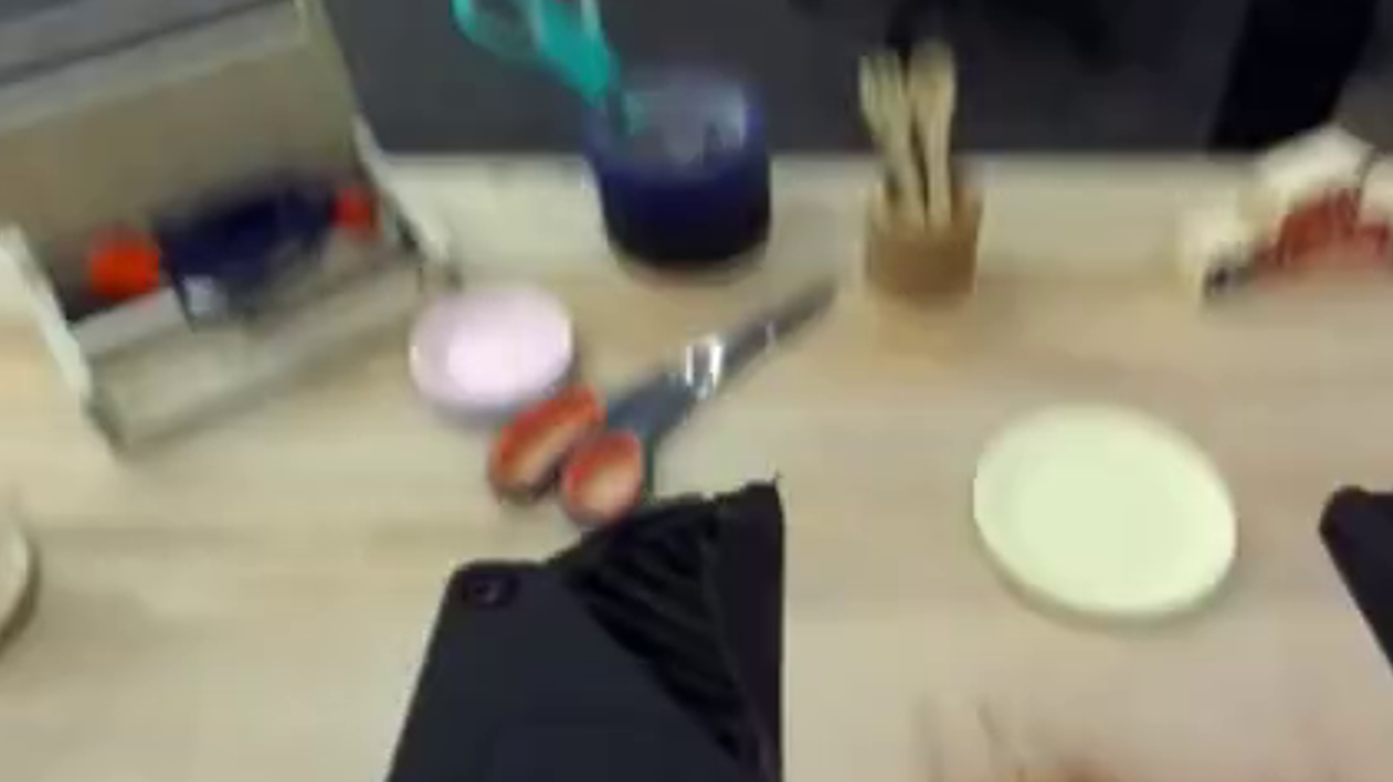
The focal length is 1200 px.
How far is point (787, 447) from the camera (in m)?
0.572
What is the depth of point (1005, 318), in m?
0.629
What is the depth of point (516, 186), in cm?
70.8
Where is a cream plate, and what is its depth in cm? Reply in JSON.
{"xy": [1107, 516], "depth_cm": 54.1}
